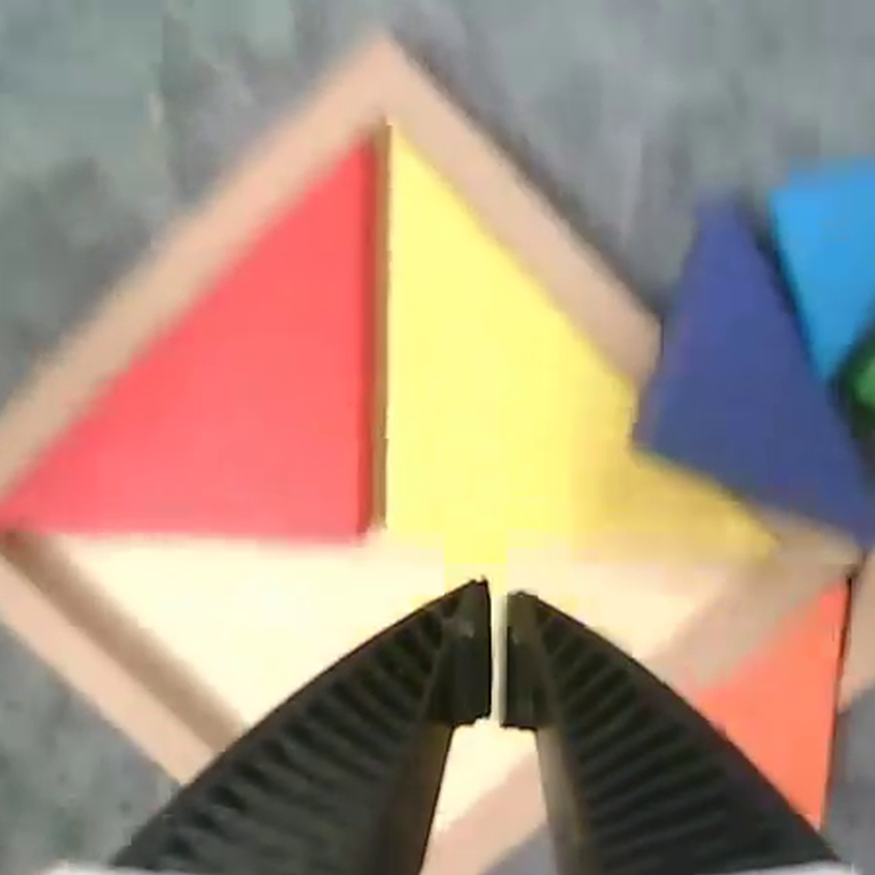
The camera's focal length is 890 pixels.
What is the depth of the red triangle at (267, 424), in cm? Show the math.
Real span ≈ 4.8 cm
Edges: (170, 329), (369, 524)
Span in pixels = √((369 - 170)² + (524 - 329)²) = 279 px
Depth = focal length × real span / span in pixels = 890 × 4.8 / 279 = 15.3 cm
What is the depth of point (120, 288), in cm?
16.1
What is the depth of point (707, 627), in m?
0.162
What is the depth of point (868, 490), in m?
0.149
